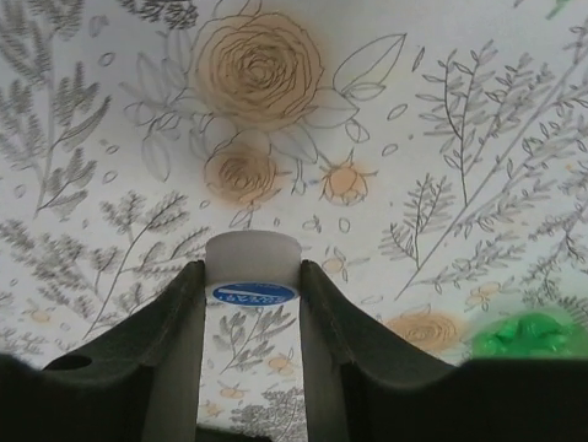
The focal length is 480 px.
Q1. The spot at <544, 81> — depth?
A1. 156 mm

Q2. Estimate the distance from the camera to the spot at <167, 302>.
A2. 104 mm

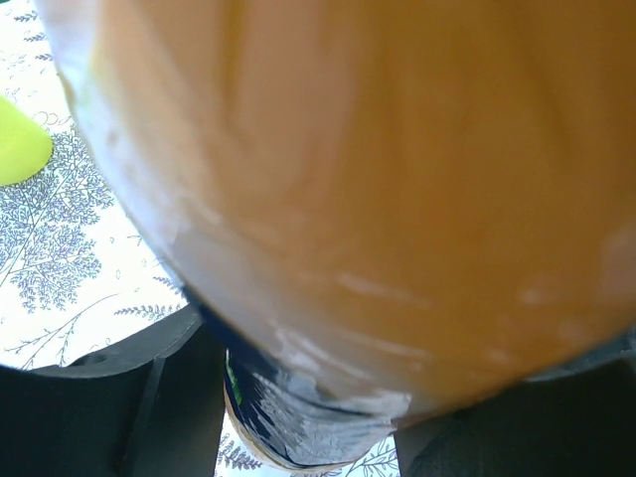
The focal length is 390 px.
Q3. The spot at <39, 145> — depth?
A3. 231 mm

Q4. Estimate the distance from the camera to the spot at <90, 197>.
A4. 235 mm

